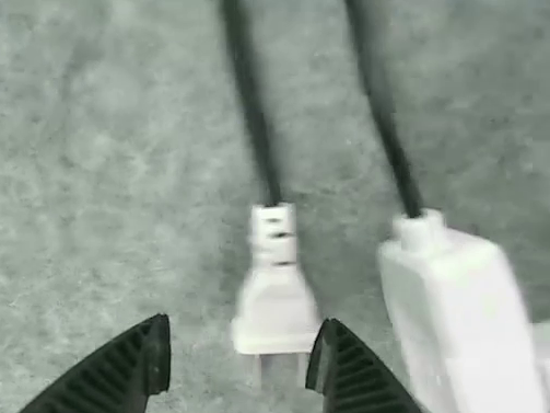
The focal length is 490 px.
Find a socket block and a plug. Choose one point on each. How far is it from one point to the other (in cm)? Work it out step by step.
Socket block: at (463, 341), depth ≈ 11.0 cm
Plug: at (276, 308), depth ≈ 13.4 cm
Gap across the image ≈ 3.8 cm
Depth gap = 13.4 - 11.0 = 2.4 cm
Straight-line distance = sqrt(gap across the image^2 + depth gap^2) = sqrt(3.8^2 + 2.4^2) = 4.5 cm
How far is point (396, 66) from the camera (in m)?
0.121
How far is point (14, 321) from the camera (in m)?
0.141
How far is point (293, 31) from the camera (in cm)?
11.9
